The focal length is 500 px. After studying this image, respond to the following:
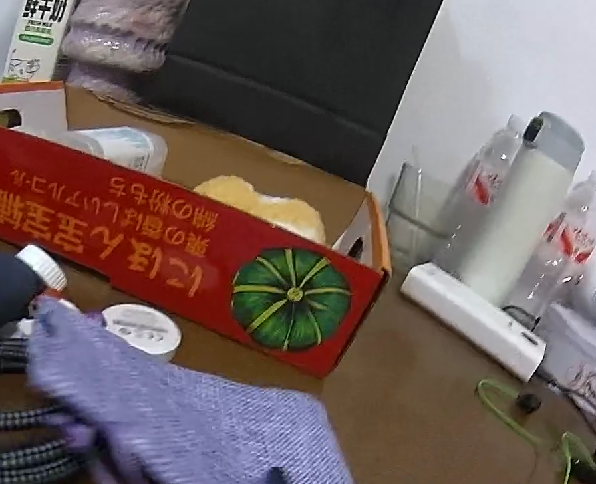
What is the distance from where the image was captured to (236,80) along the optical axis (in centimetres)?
51.5

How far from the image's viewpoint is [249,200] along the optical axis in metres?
0.334

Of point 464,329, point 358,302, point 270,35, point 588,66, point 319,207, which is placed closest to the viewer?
point 358,302

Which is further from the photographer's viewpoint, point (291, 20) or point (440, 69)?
point (440, 69)

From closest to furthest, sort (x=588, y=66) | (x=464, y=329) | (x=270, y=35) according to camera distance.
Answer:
(x=464, y=329) → (x=270, y=35) → (x=588, y=66)

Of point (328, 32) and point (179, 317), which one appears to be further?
point (328, 32)

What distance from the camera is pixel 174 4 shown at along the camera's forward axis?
1.727ft

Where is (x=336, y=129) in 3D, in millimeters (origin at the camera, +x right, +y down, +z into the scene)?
(42, -118, 507)

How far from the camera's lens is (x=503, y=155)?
1.840ft

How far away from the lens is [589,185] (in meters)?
0.555

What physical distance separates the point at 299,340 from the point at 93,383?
5.99 inches

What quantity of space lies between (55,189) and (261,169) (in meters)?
0.237

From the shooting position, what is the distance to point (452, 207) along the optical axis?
0.537 m

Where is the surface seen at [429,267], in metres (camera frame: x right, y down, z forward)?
(0.131, 0.021, 0.482)

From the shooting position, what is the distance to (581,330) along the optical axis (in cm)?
43.2

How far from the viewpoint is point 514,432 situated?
308 mm

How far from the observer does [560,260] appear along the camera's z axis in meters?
0.562

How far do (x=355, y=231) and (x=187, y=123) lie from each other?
0.184 meters

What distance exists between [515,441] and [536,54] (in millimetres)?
484

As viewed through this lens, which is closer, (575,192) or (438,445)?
(438,445)

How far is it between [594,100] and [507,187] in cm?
23.9

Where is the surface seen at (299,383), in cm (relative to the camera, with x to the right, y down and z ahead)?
(0.1, 7.3, 25.1)

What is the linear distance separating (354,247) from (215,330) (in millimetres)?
162
